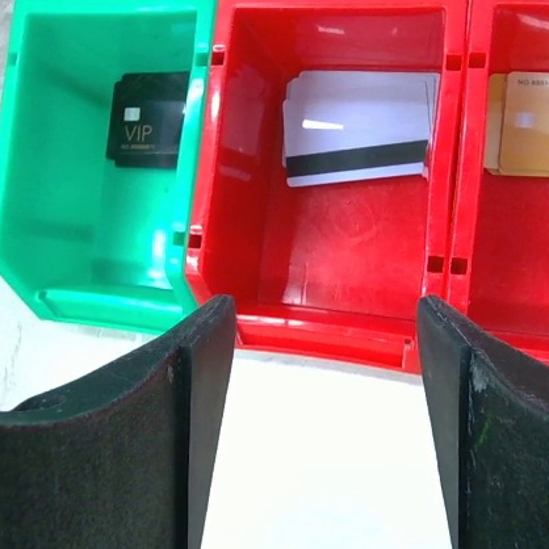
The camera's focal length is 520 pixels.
| the green bin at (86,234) left-right relation to gripper | Left. |
| remaining end effector advance to the green bin | 0.14 m. |
